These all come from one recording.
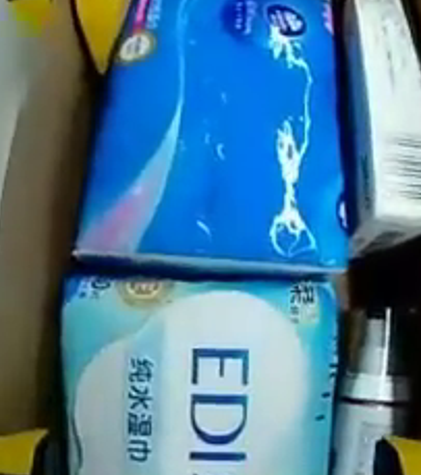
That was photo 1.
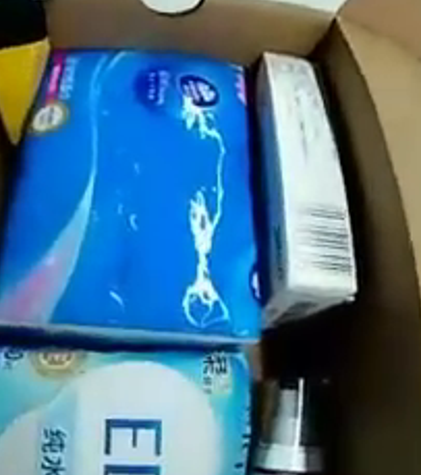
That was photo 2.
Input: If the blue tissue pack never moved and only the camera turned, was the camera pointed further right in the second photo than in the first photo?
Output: yes
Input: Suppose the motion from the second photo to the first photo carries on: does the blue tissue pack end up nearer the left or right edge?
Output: right
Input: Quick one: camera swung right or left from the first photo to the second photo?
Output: right
